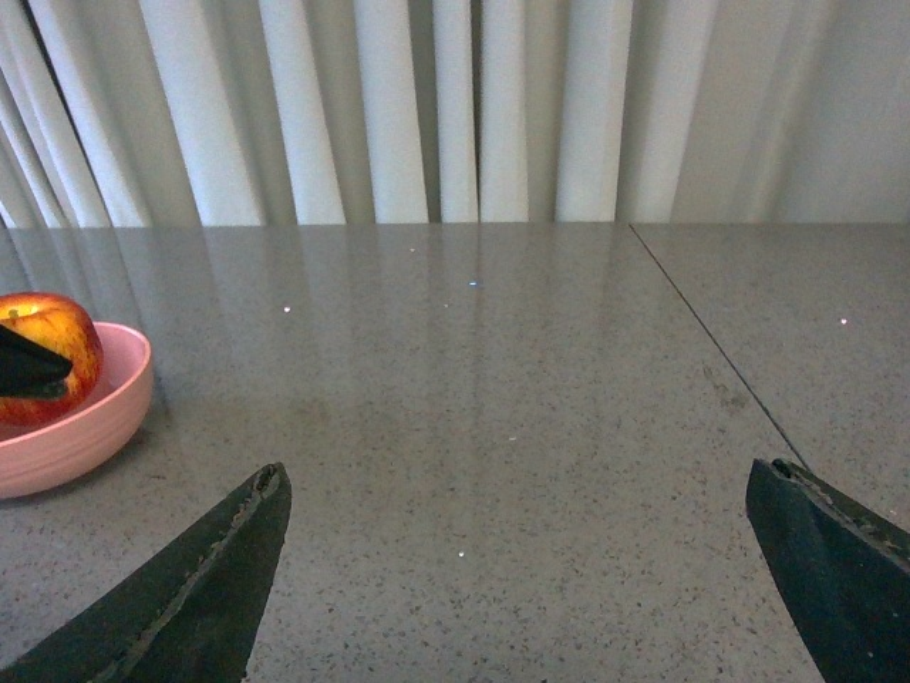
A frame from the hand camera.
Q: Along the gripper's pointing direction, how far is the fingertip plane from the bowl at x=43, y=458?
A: about 14.0 cm
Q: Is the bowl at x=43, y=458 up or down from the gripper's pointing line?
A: down
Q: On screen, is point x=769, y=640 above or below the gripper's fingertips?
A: below
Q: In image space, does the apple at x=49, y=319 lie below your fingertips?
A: no
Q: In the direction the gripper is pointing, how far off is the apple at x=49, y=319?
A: about 19.0 cm
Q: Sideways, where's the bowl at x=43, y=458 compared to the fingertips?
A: 21.6 cm to the left
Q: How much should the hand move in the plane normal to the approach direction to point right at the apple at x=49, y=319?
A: 22.5 cm to the left and 6.6 cm down
